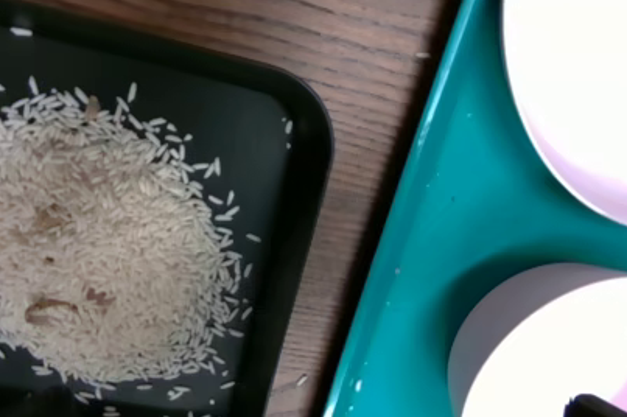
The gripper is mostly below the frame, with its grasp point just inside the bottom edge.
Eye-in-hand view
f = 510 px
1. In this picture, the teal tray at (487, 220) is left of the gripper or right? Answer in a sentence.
The teal tray at (487, 220) is positioned to the gripper's right.
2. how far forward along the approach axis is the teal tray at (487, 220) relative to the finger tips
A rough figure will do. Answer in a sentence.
The along-axis distance from the fingertips to the teal tray at (487, 220) works out to 5in.
